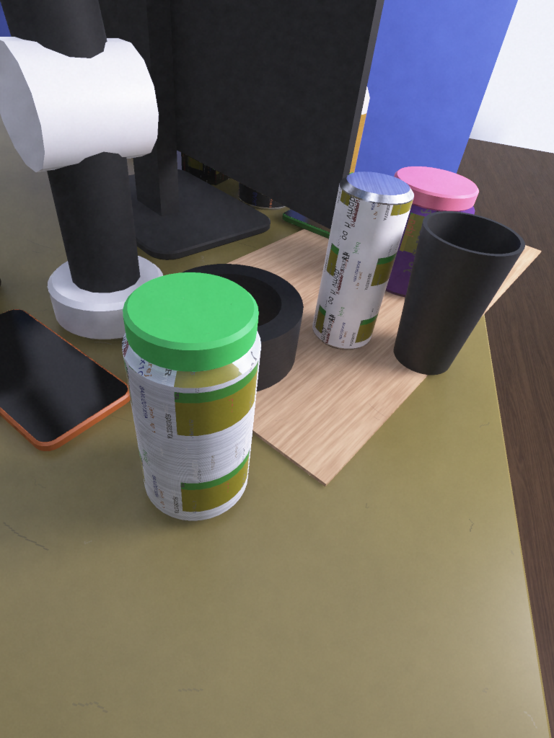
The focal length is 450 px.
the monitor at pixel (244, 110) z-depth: 40.1 cm.
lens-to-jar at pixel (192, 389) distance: 18.3 cm.
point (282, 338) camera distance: 31.7 cm.
